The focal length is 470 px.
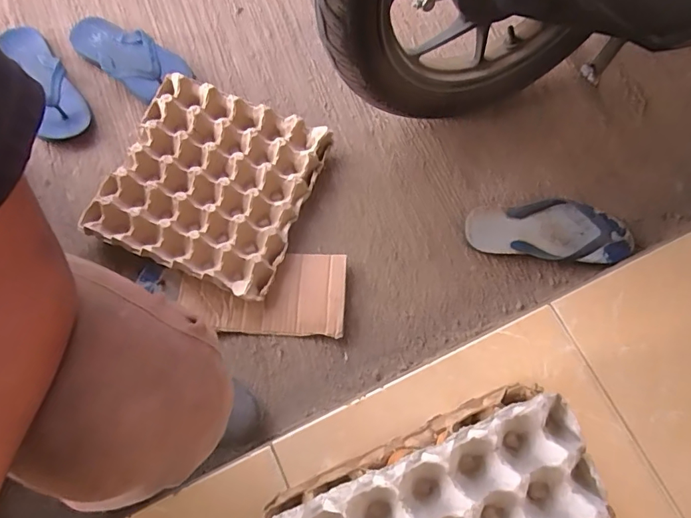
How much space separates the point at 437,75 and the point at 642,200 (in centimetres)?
41.3

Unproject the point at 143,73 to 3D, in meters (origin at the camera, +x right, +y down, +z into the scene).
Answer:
(-0.340, -0.312, 0.786)

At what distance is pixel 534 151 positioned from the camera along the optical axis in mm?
811

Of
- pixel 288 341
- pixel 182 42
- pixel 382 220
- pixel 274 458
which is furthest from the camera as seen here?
pixel 182 42

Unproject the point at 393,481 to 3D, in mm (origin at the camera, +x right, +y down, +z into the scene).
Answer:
(40, 185, 389)

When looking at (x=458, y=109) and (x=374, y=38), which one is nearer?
(x=374, y=38)

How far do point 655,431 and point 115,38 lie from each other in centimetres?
103.8

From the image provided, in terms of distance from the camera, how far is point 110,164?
2.616ft

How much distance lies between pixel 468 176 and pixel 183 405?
65.9 cm

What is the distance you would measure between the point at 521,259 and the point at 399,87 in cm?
33.1

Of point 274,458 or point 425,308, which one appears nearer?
point 274,458

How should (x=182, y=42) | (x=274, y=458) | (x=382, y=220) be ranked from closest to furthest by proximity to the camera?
(x=274, y=458), (x=382, y=220), (x=182, y=42)

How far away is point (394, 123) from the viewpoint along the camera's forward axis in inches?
32.90

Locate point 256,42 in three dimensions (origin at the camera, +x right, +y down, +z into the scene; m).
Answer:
(-0.168, -0.408, 0.880)

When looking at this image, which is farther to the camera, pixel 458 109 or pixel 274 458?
pixel 458 109

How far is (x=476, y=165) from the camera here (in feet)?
2.633

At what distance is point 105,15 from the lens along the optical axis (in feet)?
2.879

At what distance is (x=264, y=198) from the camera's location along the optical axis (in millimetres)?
748

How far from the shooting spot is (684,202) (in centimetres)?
78.0

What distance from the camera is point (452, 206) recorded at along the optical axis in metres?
0.787

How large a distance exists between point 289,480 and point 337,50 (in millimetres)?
539

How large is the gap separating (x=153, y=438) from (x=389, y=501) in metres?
0.259

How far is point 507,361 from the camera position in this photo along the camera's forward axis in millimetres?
599
